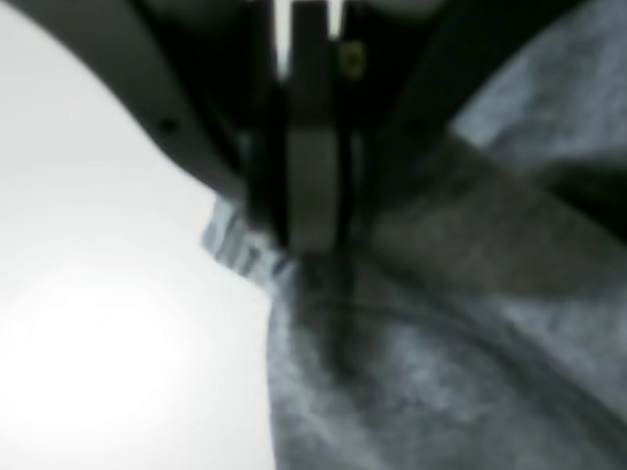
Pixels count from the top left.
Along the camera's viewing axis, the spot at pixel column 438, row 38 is 6.2 centimetres out.
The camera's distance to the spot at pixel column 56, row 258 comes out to 21.8 centimetres.
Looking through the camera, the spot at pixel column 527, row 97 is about 17.5 centimetres away.
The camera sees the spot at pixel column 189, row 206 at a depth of 20.8 centimetres.
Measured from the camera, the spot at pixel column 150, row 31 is 6.2 centimetres away.
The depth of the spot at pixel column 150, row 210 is 21.2 centimetres.
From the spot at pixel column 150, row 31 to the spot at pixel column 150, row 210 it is 15.6 centimetres.
